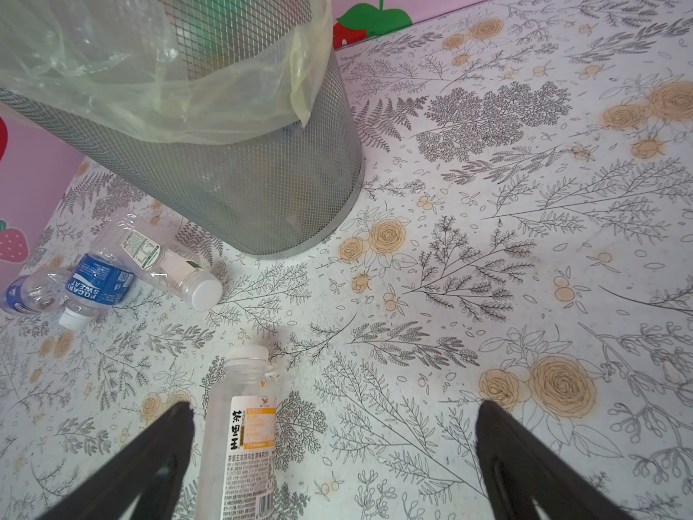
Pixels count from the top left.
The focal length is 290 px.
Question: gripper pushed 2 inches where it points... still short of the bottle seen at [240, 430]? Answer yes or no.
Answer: Yes.

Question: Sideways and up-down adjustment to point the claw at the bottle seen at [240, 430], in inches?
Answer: 2.8 left, then 5.2 down

